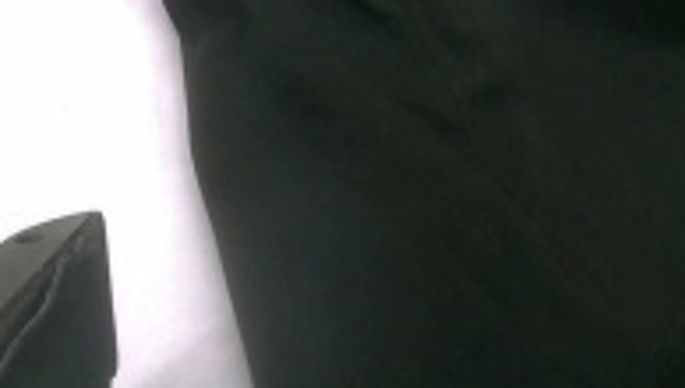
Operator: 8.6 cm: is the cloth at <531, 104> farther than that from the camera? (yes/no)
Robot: yes
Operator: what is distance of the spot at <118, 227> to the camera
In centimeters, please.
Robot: 14.6
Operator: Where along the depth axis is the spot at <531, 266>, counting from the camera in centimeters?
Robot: 14.9
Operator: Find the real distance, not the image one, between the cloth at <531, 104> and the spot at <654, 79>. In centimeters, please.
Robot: 3.8
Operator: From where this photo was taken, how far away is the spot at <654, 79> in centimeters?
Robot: 19.0
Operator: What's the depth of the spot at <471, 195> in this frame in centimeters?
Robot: 15.2
